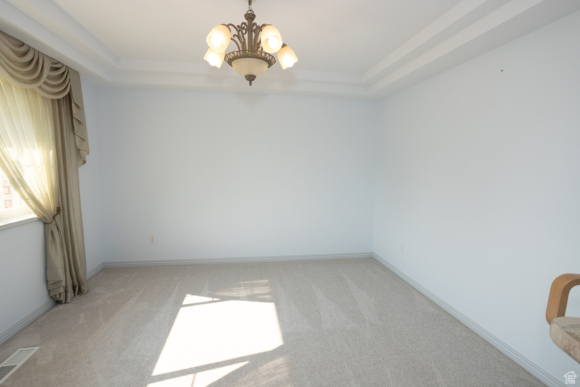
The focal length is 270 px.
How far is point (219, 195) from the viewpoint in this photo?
12.9 ft

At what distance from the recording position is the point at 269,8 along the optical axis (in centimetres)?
210

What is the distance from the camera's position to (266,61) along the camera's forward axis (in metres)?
1.91

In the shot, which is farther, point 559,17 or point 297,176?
point 297,176

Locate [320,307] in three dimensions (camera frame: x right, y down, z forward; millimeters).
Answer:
(325, 1198, 2861)

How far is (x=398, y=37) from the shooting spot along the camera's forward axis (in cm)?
256

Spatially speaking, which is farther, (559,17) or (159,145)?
(159,145)

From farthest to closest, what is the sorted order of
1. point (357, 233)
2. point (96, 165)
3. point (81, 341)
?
1. point (357, 233)
2. point (96, 165)
3. point (81, 341)

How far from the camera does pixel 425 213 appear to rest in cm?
319

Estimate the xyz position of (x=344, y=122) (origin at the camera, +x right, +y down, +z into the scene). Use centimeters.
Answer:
(82, -108, 412)

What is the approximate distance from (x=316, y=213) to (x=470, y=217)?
2105 millimetres

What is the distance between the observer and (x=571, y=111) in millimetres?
1783

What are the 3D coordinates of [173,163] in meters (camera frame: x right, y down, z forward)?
(-1.63, -0.41, 3.79)

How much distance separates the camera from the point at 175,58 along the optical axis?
3129mm

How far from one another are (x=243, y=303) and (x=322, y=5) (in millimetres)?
2858

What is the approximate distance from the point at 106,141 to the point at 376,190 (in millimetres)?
3929

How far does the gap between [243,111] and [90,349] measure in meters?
3.08

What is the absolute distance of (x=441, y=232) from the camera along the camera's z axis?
2.93m

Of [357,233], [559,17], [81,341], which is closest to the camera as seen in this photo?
[559,17]

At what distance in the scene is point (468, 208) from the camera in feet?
8.46

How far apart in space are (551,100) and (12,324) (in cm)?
456

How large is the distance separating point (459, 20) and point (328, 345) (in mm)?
2745

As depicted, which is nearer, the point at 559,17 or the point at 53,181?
the point at 559,17
